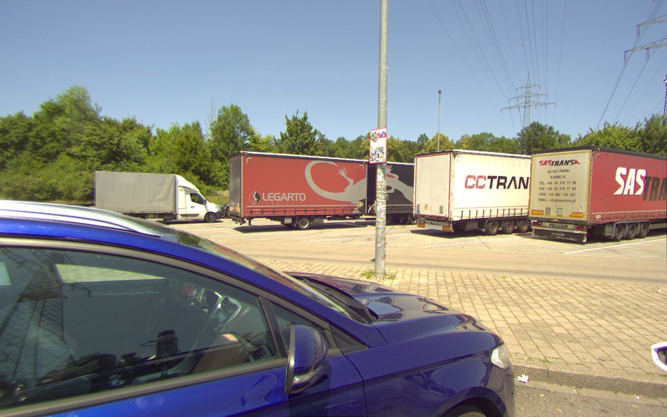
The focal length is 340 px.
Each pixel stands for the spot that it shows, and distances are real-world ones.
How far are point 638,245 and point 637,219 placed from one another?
4.82m

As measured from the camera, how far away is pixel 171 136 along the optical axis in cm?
4169

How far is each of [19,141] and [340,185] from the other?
39.9 meters

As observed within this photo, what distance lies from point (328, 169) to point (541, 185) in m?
10.7

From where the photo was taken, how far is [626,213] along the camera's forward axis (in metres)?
16.2

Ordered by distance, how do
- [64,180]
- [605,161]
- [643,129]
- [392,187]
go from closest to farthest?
1. [605,161]
2. [392,187]
3. [64,180]
4. [643,129]

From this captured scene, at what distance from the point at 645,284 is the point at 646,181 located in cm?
1519

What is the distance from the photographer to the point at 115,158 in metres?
37.1

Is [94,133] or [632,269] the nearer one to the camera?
[632,269]

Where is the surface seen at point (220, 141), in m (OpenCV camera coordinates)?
(-13.57, -7.85, 40.29)

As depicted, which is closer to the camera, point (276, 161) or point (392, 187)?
point (276, 161)

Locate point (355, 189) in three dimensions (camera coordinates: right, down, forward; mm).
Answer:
(1174, -1275, 20741)

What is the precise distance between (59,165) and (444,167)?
38365 millimetres

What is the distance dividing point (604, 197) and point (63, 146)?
5391cm

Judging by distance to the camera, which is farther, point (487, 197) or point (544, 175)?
point (487, 197)

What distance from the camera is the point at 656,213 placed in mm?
18068

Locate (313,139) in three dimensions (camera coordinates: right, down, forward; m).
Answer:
(-3.04, -9.11, 45.64)

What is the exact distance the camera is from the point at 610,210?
15.4 m

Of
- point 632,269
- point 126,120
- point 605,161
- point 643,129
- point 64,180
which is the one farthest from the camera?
point 126,120

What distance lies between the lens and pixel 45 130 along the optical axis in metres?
39.2

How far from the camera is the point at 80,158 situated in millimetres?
36175

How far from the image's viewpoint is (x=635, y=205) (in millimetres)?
16682

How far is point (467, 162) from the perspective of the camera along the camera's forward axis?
16.3 m
